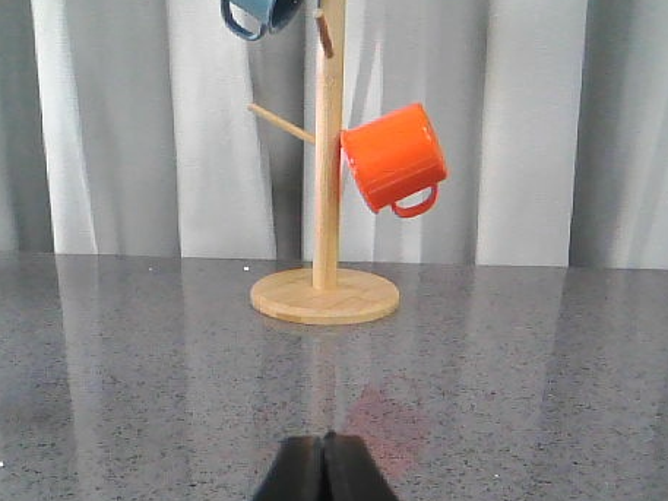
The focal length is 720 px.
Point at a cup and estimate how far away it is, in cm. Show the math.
Location: (393, 155)
Endpoints: (357, 182), (440, 150)
Apparent span = sqrt((440 - 357)**2 + (182 - 150)**2) = 89 px
Real span ~ 6.8 cm
Depth = focal length * real span / apparent span = 720 * 6.8 / 89 = 55.0 cm
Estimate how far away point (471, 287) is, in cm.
67.6
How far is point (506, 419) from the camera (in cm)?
43.0
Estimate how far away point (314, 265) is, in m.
0.628
